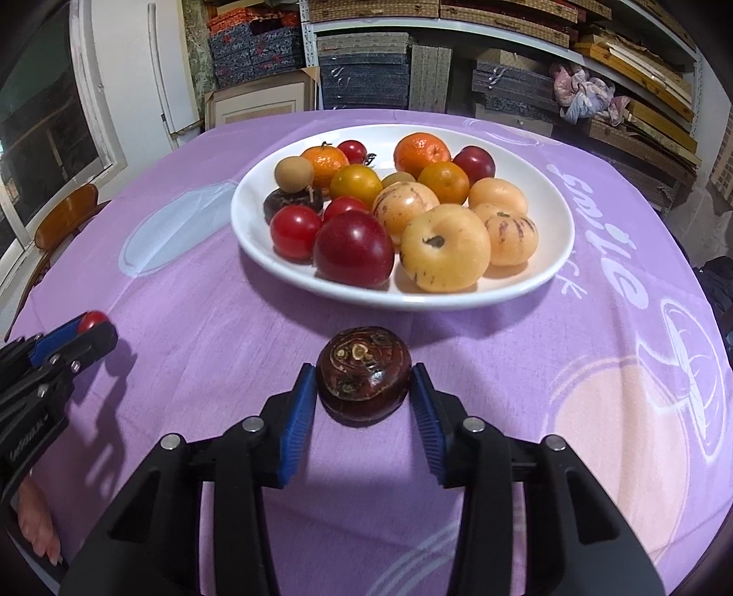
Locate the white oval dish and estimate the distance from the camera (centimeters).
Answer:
(541, 275), 11.4 centimeters

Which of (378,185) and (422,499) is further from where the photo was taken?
(378,185)

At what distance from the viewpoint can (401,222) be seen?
0.494ft

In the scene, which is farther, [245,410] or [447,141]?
[447,141]

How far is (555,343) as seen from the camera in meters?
0.132

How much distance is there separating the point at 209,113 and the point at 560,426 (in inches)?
64.95

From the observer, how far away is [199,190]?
0.281 metres

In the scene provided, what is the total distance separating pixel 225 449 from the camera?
62mm

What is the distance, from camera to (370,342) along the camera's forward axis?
0.379ft

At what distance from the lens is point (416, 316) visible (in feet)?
0.479

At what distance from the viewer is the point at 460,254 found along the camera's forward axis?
0.390 ft

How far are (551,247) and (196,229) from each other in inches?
11.14

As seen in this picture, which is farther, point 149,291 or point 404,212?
point 149,291

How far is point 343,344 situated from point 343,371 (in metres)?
0.013

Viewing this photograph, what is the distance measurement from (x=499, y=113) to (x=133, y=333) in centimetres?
127.8

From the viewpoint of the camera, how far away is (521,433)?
10.2cm

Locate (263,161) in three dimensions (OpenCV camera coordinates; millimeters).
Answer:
(-87, -124, 216)

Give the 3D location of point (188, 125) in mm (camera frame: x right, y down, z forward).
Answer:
(-904, -918, 1041)
